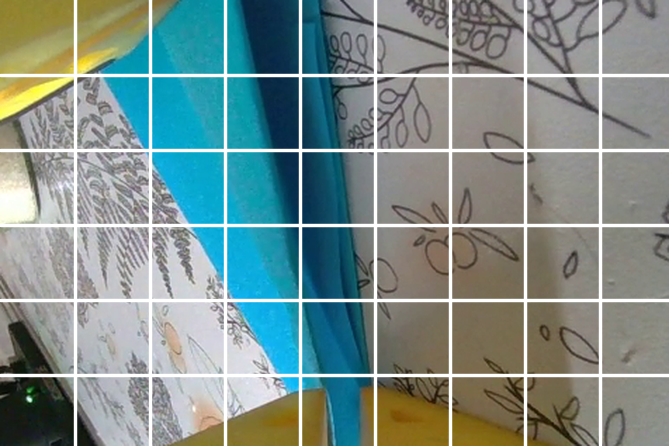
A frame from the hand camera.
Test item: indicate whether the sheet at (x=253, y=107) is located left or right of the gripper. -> left
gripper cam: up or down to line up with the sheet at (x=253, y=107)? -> up
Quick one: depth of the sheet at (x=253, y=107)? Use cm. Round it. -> 8 centimetres
